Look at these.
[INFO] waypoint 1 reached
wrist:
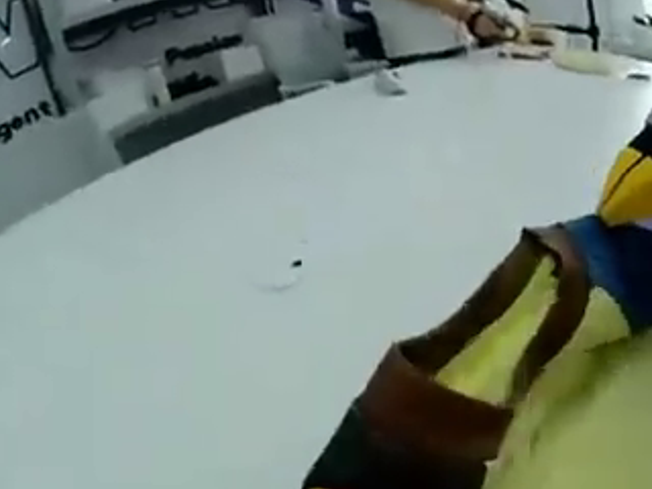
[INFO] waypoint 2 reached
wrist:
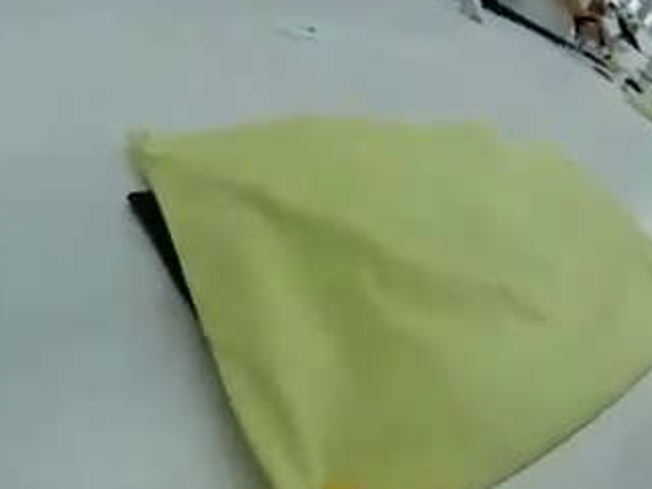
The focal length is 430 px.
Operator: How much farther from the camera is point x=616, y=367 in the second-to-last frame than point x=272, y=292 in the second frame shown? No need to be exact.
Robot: 4 cm.
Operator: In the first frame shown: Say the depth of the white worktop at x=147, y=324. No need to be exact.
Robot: 31 cm.
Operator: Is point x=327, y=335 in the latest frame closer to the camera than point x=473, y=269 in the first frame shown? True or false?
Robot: True.
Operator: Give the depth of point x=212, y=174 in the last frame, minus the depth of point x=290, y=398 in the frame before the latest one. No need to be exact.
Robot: -3 cm.
